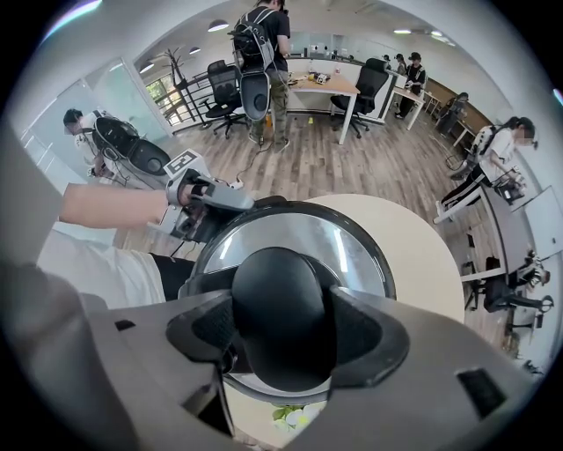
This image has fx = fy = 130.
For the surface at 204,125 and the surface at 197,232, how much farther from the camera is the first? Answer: 2.00 meters, approximately.
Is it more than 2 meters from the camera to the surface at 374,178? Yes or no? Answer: no
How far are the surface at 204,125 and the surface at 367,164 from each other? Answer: 3.18 meters or so.
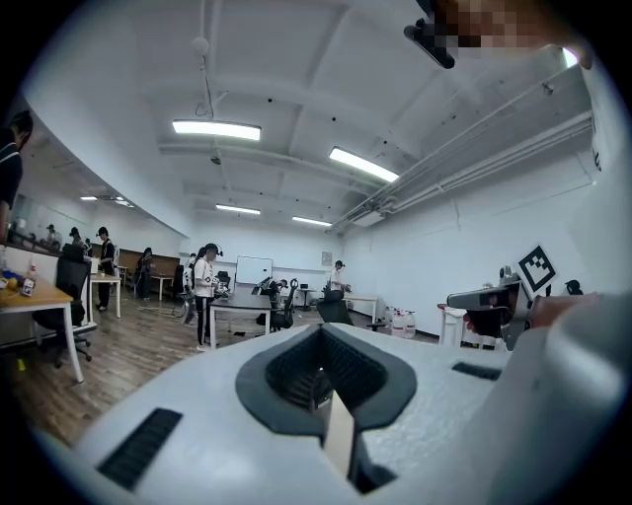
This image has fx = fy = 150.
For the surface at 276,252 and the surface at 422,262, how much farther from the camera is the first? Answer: 2.27 meters, approximately.
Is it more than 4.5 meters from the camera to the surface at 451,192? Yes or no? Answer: no
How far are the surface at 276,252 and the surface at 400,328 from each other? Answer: 4.36 meters or so.
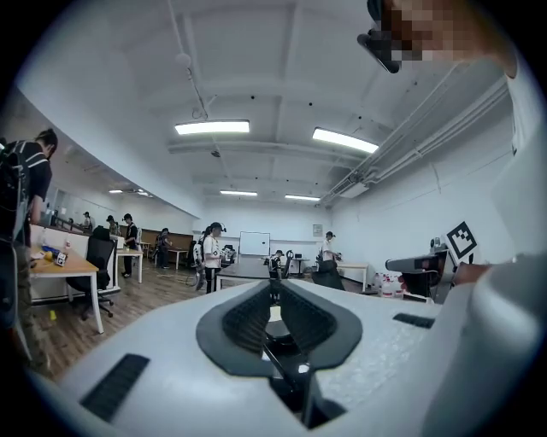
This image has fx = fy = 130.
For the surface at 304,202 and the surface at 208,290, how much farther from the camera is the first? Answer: 3.78 meters, approximately.
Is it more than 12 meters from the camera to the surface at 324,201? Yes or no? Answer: no
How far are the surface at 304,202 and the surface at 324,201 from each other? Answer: 0.84 meters or so.
